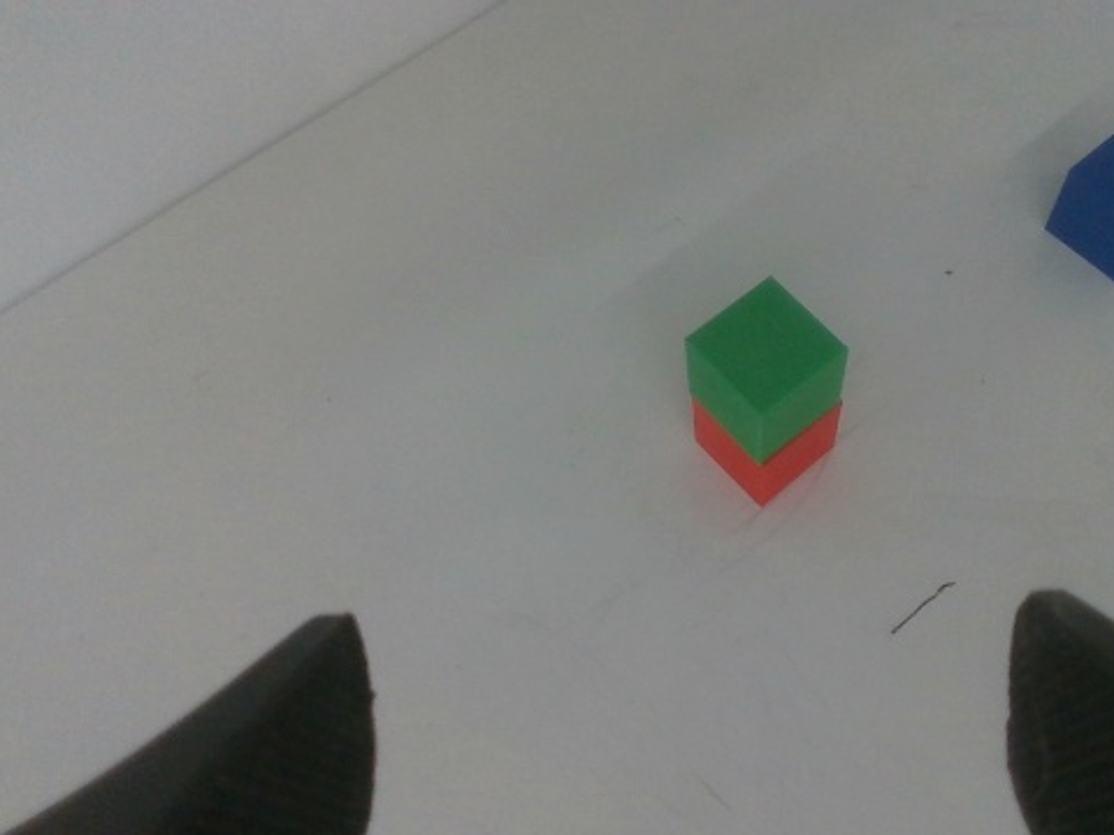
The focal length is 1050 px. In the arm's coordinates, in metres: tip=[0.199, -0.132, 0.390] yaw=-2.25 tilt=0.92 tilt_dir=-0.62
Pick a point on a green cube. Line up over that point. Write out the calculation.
Green cube: pixel (764, 356)
Going straight down, the gripper lands: below the image
Error right in the image: about 0.016 m
Error up in the image: about 0.205 m
Image right, in the arm's axes = (cos(yaw), sin(yaw)) = (cos(-2.25), sin(-2.25)) = (-0.628, -0.778)
Image up, in the arm's axes = (-sin(yaw), cos(yaw)) = (0.778, -0.628)
Move = error right * image right + error up * image up = 0.016 * (-0.628, -0.778) + 0.205 * (0.778, -0.628) = (0.149, -0.141) m
Target = tip + move = (0.199, -0.132) + (0.149, -0.141) = (0.348, -0.273) m
Distance to move = sqrt(0.149^2 + (-0.141)^2) = 0.205 m
Lined up to begin with (within 0.02 m)? 0.205 >= 0.02, so no
